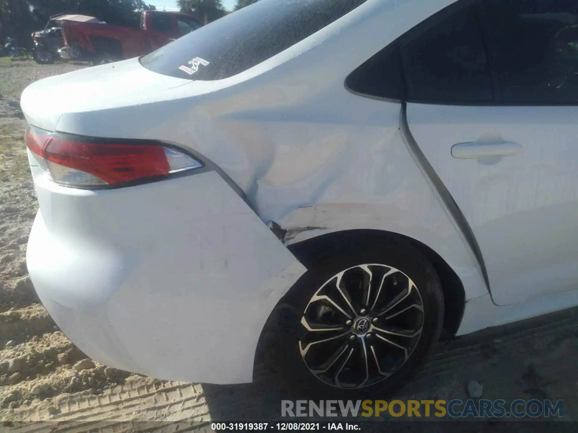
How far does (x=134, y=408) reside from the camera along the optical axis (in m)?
2.21

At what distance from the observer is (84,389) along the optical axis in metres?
2.31

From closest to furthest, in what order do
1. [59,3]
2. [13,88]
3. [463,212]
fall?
1. [463,212]
2. [13,88]
3. [59,3]

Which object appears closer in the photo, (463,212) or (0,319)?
(463,212)

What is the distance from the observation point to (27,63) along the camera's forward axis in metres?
19.0

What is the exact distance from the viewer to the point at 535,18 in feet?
6.78

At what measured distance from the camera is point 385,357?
2178mm

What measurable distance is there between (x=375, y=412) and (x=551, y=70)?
1711 millimetres

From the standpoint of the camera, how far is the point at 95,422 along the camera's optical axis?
2.14 m

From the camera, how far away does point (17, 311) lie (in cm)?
277

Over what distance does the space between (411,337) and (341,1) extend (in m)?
1.47

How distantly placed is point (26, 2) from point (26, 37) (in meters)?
3.48

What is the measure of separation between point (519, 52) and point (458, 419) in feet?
5.39

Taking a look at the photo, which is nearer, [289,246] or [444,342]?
[289,246]

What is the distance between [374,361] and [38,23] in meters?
40.1

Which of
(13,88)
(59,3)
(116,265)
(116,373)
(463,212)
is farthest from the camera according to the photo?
(59,3)

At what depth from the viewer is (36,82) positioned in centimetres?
222

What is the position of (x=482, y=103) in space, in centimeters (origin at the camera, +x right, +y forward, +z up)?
(77, 191, 45)

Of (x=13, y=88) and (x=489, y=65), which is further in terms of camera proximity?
(x=13, y=88)

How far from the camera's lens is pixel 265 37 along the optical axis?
191 cm

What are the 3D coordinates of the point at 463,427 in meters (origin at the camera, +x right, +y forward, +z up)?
(0.78, 2.16, -0.95)

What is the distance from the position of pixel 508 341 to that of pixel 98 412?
6.97ft

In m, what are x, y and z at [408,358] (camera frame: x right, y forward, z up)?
(0.54, 2.19, -0.65)
